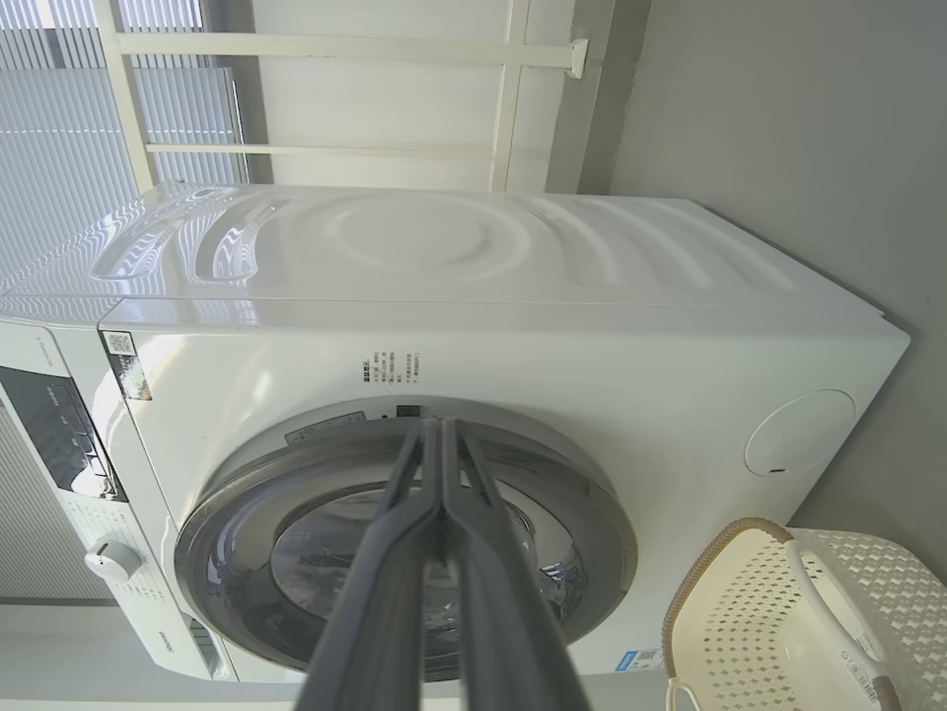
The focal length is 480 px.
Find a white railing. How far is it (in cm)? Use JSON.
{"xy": [511, 52], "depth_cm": 88.3}
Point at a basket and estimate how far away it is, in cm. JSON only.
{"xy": [753, 633], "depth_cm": 52.1}
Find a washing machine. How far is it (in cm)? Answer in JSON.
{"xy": [222, 352], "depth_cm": 35.3}
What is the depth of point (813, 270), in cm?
48.5
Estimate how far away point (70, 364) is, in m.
0.363
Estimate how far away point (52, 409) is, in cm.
39.0
